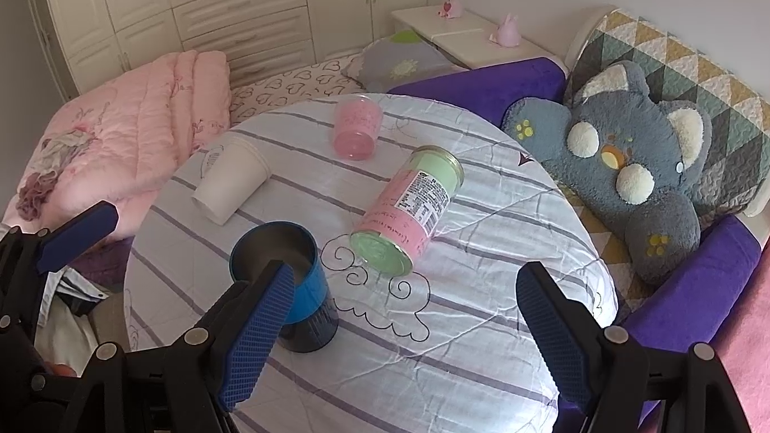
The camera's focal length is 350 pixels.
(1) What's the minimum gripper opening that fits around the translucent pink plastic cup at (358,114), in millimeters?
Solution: Somewhere near 58mm.
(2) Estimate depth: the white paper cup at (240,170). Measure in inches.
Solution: Approximately 15in.
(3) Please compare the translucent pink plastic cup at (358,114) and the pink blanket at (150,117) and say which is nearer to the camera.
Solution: The translucent pink plastic cup, by the look of it.
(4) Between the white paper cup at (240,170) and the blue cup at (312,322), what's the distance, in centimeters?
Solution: Roughly 22cm.
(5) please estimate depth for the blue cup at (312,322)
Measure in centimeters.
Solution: Its depth is about 24cm.
